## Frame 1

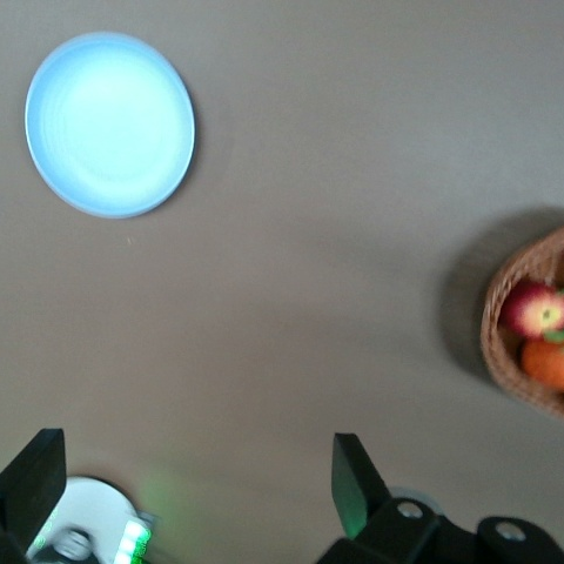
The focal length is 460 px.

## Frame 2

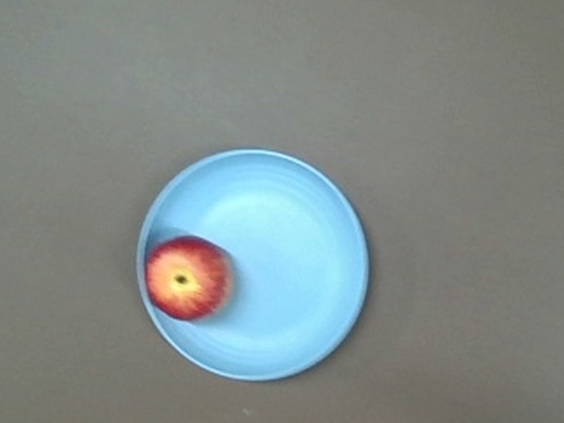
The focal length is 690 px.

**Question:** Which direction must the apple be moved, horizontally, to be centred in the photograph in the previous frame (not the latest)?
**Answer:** left

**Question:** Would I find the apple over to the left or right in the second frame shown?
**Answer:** left

